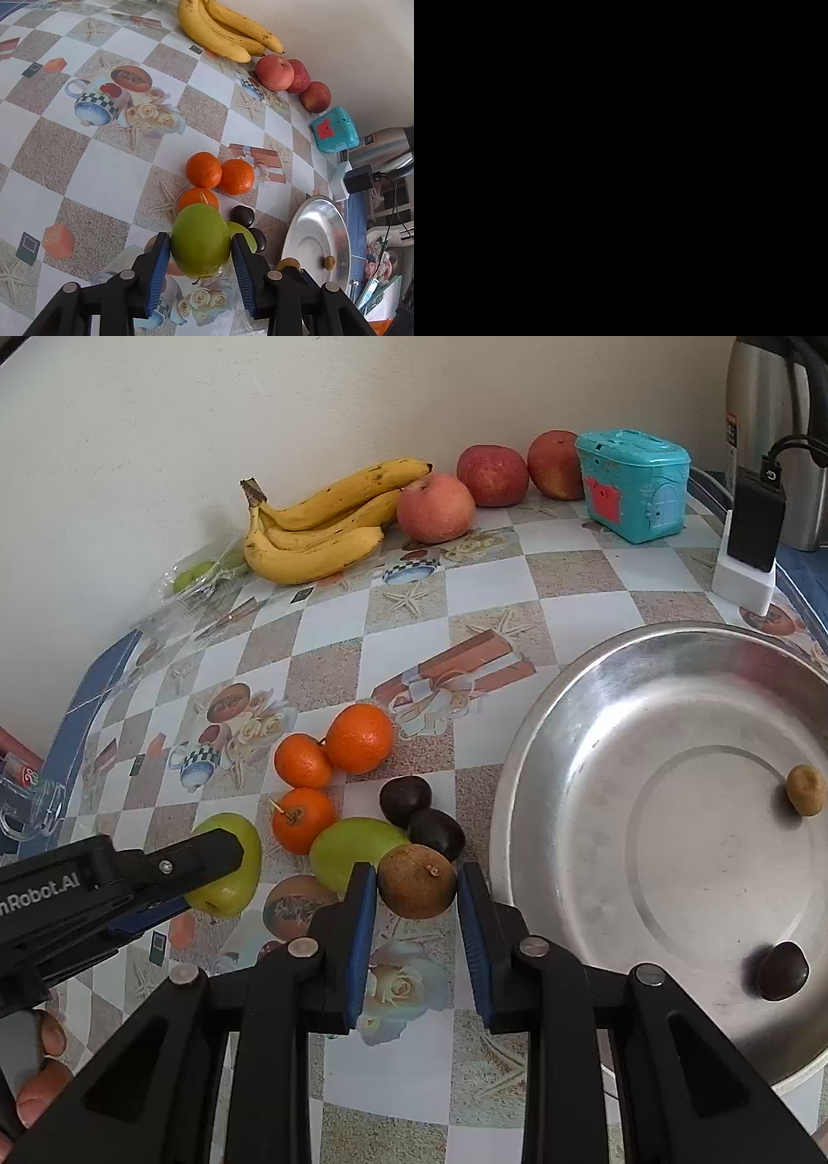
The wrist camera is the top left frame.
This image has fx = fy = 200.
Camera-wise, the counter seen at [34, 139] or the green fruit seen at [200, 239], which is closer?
green fruit
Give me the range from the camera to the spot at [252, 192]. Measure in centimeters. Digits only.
23.5
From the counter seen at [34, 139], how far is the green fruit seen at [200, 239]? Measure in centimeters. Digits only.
17.4
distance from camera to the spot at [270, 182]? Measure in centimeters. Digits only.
25.8
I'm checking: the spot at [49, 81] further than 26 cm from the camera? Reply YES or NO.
NO
